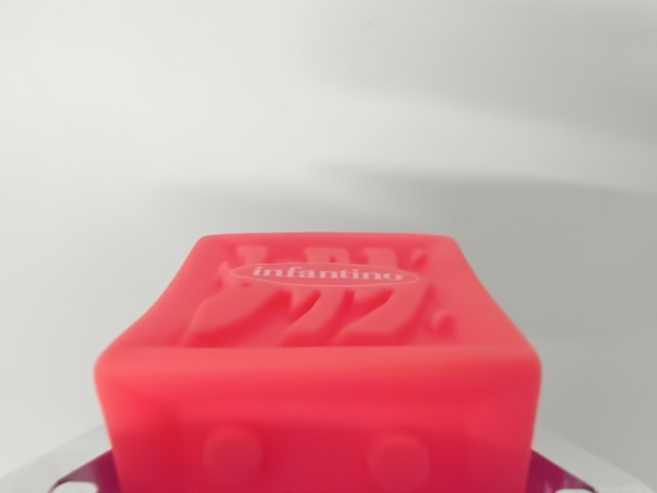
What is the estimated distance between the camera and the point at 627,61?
0.583ft

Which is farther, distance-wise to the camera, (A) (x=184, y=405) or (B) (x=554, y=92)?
(B) (x=554, y=92)

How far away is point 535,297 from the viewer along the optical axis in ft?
0.661

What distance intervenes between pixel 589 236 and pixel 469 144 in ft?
0.190

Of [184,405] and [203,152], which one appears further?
[203,152]

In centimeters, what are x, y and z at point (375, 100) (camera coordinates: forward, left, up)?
(18.1, -1.3, 5.1)

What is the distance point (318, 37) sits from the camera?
0.175 metres

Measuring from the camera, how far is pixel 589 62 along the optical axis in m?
0.178

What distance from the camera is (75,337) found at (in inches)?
8.10

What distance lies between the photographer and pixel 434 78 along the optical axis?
17.9 cm

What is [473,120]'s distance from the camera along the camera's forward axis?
183 mm

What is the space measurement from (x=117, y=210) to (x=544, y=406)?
0.185 metres

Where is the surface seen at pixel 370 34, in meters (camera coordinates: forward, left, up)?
(0.175, -0.011, 0.072)

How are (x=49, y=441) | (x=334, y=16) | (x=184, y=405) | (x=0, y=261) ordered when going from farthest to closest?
1. (x=49, y=441)
2. (x=0, y=261)
3. (x=334, y=16)
4. (x=184, y=405)

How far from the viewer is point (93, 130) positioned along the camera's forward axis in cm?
18.4

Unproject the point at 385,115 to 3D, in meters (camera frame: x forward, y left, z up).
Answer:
(0.182, -0.017, 0.046)

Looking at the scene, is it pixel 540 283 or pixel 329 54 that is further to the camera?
pixel 540 283

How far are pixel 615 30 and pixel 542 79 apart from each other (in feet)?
0.091

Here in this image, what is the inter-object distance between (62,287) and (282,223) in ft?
0.290

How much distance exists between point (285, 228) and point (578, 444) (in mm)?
152

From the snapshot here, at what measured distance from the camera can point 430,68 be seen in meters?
0.178

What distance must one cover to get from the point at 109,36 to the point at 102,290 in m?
0.092

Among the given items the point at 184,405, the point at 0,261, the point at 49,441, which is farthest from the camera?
the point at 49,441
